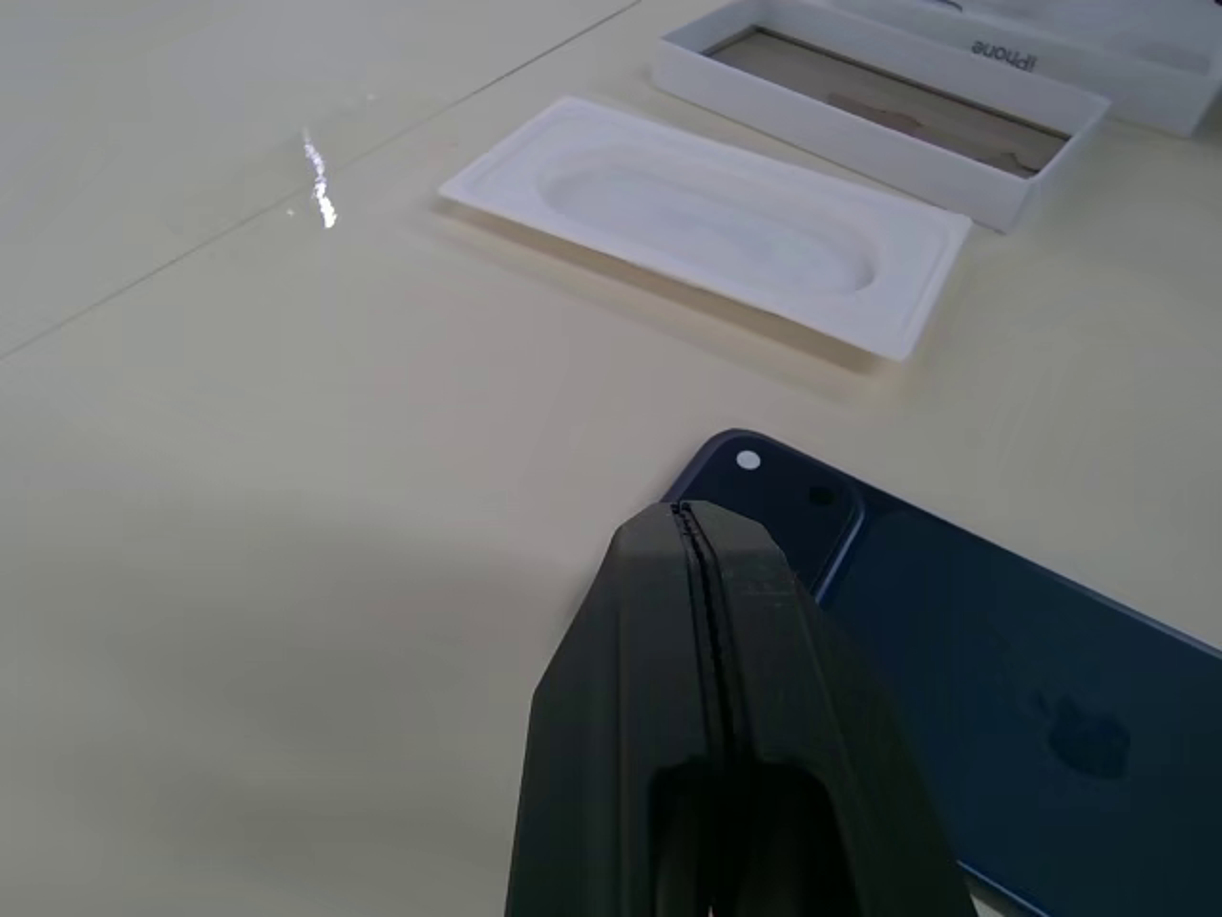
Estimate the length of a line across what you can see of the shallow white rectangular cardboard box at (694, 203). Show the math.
True size ≈ 17.1 cm
Endpoints: (511, 137), (940, 292)
Size in pixels = √((940 - 511)² + (292 - 137)²) = 456 px
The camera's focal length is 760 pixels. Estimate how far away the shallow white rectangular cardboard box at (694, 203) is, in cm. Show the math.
Depth = focal length × true size / size in pixels = 760 × 17.1 / 456 = 28.5 cm
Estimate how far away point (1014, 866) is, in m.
0.14
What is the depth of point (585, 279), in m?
0.25
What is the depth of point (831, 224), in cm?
27.2
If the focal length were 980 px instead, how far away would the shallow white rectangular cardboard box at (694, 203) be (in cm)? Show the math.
Depth = focal length × true size / size in pixels = 980 × 17.1 / 456 = 36.8 cm
